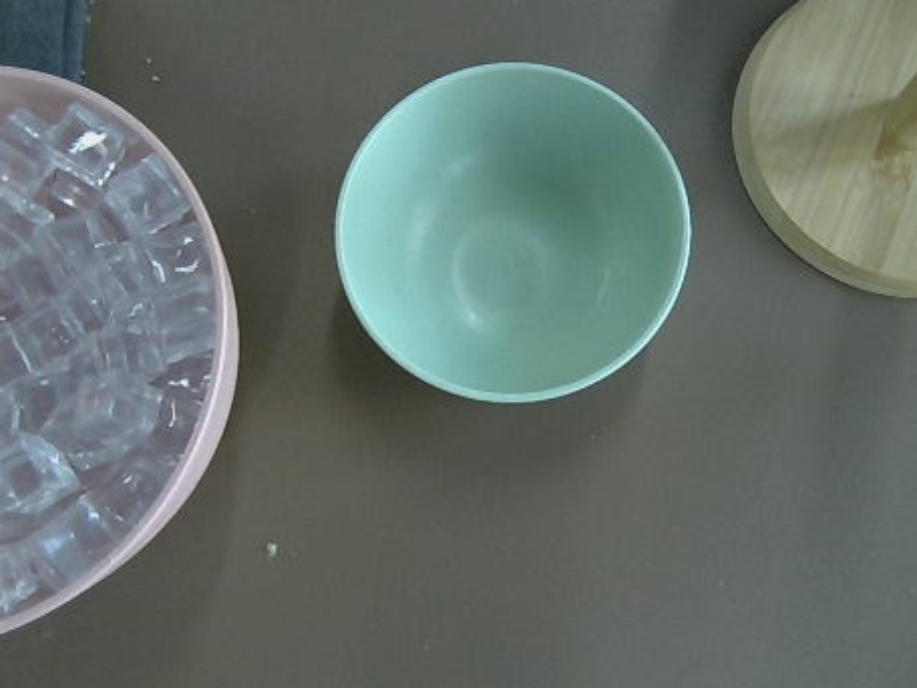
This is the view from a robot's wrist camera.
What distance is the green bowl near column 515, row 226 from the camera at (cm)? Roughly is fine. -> about 40 centimetres
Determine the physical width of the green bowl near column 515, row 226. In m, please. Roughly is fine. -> about 0.13 metres
